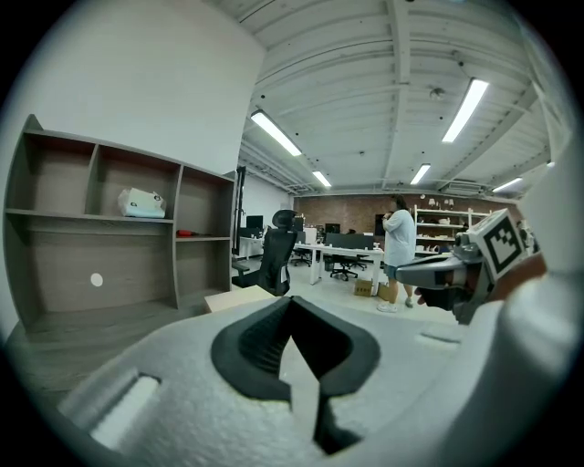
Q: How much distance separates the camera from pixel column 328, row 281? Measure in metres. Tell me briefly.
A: Close to 2.72 m.
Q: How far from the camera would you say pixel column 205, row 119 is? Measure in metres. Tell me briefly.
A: I'd estimate 0.53 m.
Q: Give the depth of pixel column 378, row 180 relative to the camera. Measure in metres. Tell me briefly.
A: Depth: 3.84 m.
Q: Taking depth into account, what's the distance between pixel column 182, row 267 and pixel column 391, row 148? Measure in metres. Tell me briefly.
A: Somewhere around 3.40 m.
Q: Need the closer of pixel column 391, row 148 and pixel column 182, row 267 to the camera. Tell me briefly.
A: Pixel column 182, row 267 sits closer.
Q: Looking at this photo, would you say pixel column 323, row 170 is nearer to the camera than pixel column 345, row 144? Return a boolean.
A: false
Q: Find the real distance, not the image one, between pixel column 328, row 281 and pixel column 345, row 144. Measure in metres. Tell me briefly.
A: It's about 2.89 m.
